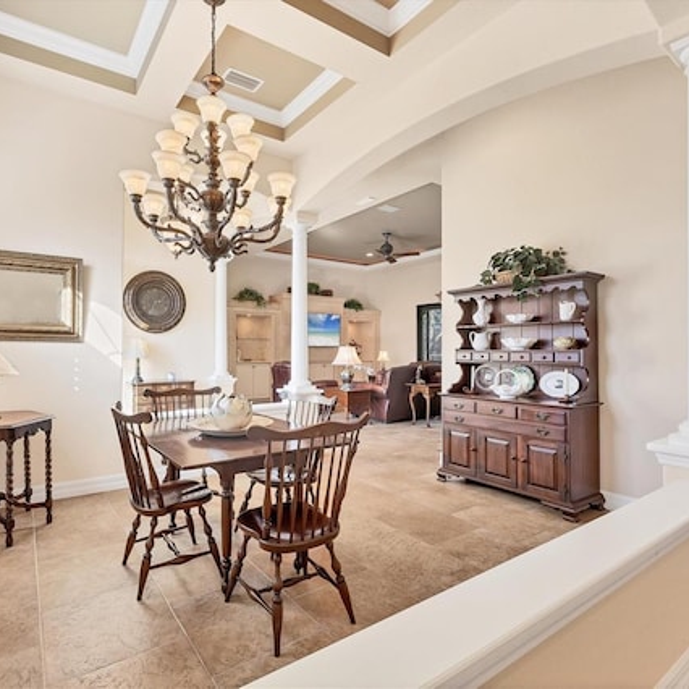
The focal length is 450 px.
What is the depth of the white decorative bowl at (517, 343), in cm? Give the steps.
Edges: (500, 340), (537, 340)
True size ≈ 32.3 cm
Size in the image = 537 − 500 = 37 px
Depth = focal length × true size / size in the image = 450 × 32.3 / 37 = 392.8 cm
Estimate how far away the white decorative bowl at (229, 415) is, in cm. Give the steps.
Edges: (211, 412), (252, 412)
True size ≈ 25.6 cm
Size in the image = 252 − 211 = 41 px
Depth = focal length × true size / size in the image = 450 × 25.6 / 41 = 281.0 cm
